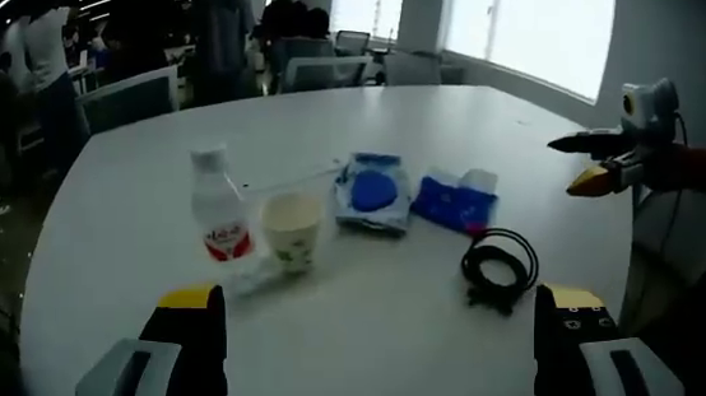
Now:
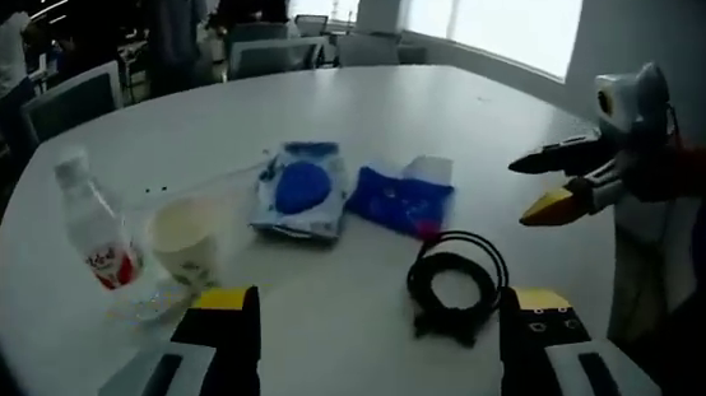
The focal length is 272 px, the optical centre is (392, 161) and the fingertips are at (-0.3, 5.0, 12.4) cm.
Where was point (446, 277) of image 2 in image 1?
[491, 263]
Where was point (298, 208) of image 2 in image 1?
[373, 207]
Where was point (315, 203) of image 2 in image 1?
[386, 203]
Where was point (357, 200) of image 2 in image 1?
[419, 203]
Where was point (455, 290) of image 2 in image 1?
[498, 273]
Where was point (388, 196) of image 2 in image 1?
[444, 201]
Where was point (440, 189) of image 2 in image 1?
[486, 197]
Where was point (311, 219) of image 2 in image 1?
[386, 215]
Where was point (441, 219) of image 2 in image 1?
[487, 220]
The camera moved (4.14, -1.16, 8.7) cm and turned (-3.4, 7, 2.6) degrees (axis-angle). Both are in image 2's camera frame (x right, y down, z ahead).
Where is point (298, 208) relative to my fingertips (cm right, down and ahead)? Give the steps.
Same point in image 1: (373, 207)
Lens distortion: too large to triangulate
Depth ≈ 32.5 cm
Right of the camera ≈ -11.8 cm
Down from the camera ≈ 5.8 cm
Offset = (right, down, depth) - fingertips = (-11.8, 5.8, 32.5) - (-0.3, 5.0, 12.4) = (-11.5, 0.8, 20.1) cm
Would closing now pinch that exact spot? no
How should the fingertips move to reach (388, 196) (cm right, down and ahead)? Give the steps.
Same point in image 1: (444, 201)
Lens distortion: too large to triangulate
Depth ≈ 36.8 cm
Right of the camera = (x - centre x) * depth / focal length = (388 - 392) * 36.8 / 272 = -0.5 cm
Down from the camera = (y - centre y) * depth / focal length = (196 - 161) * 36.8 / 272 = 4.7 cm
Offset = (right, down, depth) - fingertips = (-0.5, 4.7, 36.8) - (-0.3, 5.0, 12.4) = (-0.2, -0.3, 24.4) cm
Would closing now pinch that exact spot? no
